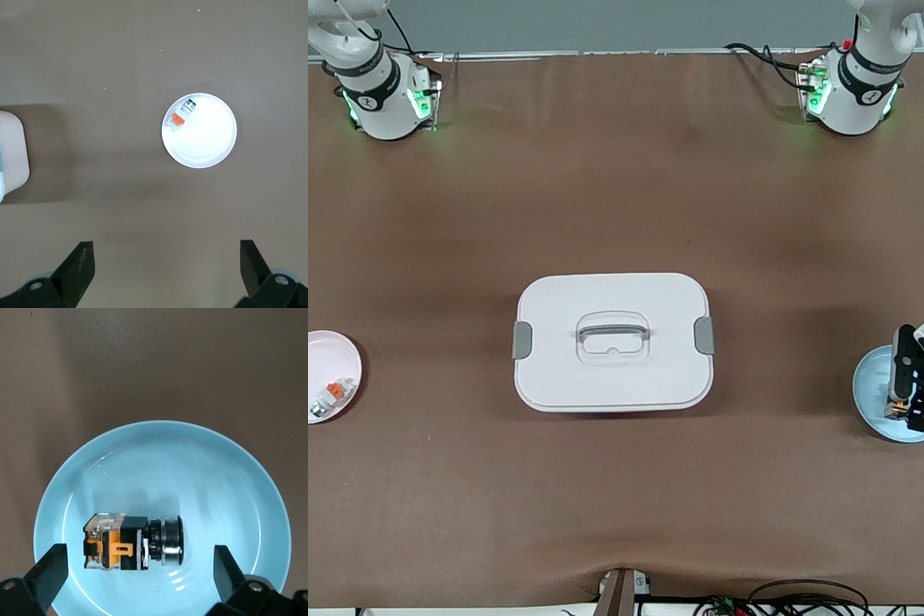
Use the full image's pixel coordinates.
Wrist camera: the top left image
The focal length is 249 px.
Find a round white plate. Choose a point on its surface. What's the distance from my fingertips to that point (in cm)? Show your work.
Where the fingertips would meet: pixel (167, 245), depth: about 16.4 cm
Round white plate: pixel (201, 135), depth: about 62.4 cm
Ahead = object depth - fingertip depth = 62.4 - 16.4 = 46.0 cm
Right of the fingertips: about 5.4 cm
Down from the fingertips: about -11.0 cm
Total distance = sqrt(ahead^2 + right^2 + down^2) = sqrt(46.0^2 + 5.4^2 + (-11.0)^2) = 47.6 cm
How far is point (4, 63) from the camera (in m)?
0.613
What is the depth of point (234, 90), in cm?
61.1
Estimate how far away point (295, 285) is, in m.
0.101
